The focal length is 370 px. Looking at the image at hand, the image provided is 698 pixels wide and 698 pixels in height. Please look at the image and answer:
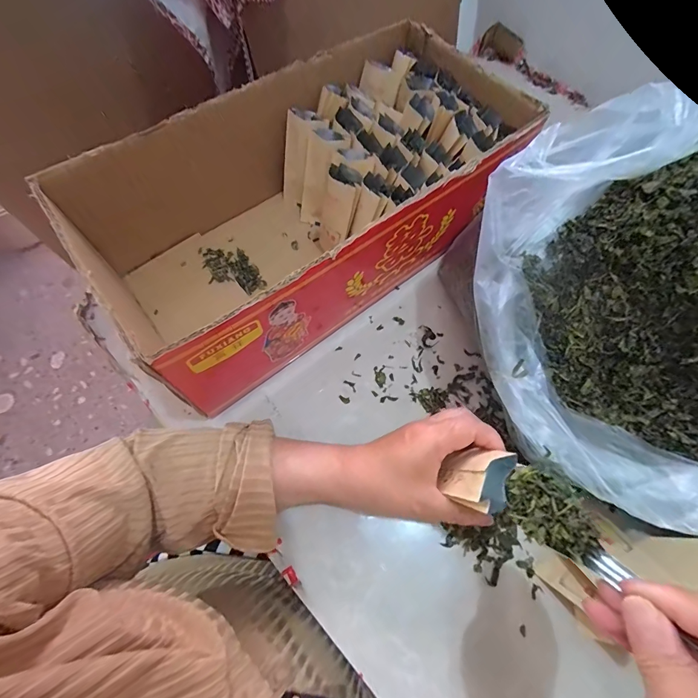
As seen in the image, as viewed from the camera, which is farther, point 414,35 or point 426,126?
point 414,35

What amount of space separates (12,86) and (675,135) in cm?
50.4

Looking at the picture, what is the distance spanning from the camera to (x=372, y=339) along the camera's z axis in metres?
0.418

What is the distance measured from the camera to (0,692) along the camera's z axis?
150 mm

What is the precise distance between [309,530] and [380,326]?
223 millimetres

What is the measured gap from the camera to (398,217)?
0.312 meters

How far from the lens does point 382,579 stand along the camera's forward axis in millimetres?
323

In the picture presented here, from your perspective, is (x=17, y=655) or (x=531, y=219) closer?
(x=17, y=655)

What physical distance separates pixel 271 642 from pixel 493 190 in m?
0.418

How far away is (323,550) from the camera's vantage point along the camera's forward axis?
33.2 cm

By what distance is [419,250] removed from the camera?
0.405 meters

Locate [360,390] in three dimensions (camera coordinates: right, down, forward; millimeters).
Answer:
(12, 44, 393)

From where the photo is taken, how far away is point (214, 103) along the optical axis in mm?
370

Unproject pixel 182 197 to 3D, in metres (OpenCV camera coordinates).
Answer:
(-0.191, -0.174, 0.422)

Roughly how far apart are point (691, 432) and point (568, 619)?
0.189m

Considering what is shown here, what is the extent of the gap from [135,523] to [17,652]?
0.093 m

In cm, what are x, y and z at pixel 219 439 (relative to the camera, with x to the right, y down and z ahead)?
(-10.5, 7.3, 29.8)

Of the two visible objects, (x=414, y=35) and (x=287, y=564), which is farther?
(x=414, y=35)

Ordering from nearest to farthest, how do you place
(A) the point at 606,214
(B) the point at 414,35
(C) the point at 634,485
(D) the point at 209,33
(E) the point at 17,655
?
(E) the point at 17,655
(C) the point at 634,485
(A) the point at 606,214
(D) the point at 209,33
(B) the point at 414,35

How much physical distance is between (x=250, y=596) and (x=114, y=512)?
162 mm

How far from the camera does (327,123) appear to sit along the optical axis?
16.18 inches

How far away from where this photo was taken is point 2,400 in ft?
3.434

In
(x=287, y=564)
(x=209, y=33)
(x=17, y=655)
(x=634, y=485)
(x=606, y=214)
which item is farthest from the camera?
(x=209, y=33)
